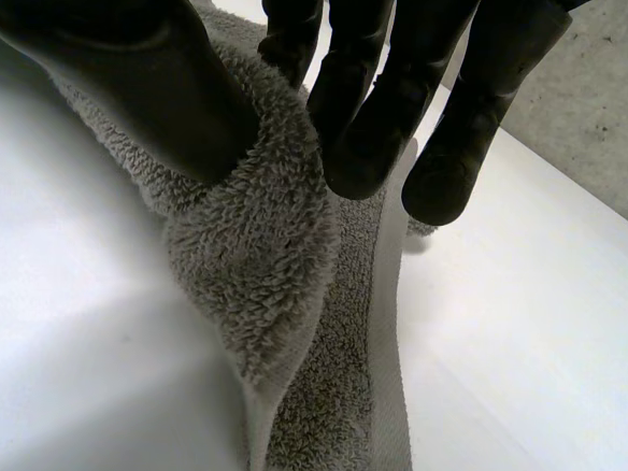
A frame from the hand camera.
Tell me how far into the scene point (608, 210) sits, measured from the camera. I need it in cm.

59.8 cm

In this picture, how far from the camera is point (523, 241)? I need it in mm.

439 mm

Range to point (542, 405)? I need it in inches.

11.6 in

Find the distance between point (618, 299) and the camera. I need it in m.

0.431 m

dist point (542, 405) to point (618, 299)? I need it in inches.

8.3 in

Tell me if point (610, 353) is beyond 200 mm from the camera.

Yes

